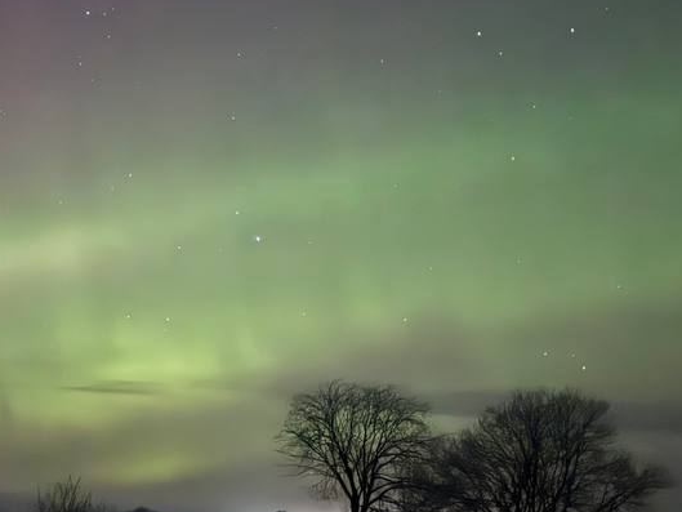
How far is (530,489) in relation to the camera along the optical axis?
150 ft

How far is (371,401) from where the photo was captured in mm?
75748

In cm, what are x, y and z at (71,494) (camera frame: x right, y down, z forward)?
(-654, 583, 2696)

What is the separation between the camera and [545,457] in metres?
47.1

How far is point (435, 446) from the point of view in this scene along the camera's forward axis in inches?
2478

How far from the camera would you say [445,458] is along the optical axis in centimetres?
5180

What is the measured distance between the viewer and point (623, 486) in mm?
45388

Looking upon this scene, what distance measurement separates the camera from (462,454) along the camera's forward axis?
50218mm

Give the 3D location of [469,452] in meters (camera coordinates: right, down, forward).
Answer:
(5.32, 8.36, 49.74)

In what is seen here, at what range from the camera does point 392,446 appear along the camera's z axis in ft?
239

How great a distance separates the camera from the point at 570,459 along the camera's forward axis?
47007 millimetres

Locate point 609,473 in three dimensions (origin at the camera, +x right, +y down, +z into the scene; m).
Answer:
(10.18, 8.44, 46.14)
